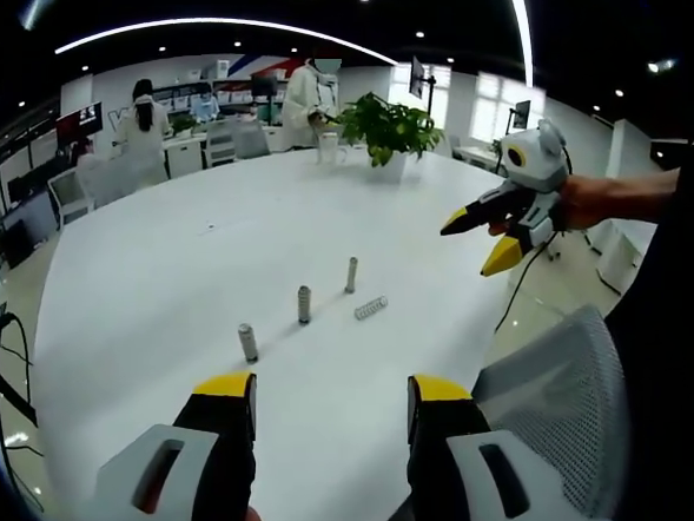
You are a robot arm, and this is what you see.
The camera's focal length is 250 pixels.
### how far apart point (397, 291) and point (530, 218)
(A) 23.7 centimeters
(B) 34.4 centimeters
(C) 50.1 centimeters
(A) 23.7 centimeters

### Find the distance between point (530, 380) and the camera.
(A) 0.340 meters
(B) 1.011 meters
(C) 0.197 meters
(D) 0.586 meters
(C) 0.197 meters

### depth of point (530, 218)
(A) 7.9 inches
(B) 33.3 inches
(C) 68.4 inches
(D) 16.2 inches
(A) 7.9 inches

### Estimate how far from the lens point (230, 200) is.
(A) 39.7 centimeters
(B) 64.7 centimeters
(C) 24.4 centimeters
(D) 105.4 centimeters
(B) 64.7 centimeters

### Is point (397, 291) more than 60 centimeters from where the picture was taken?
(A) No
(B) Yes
(A) No

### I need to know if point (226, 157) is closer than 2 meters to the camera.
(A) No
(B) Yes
(A) No

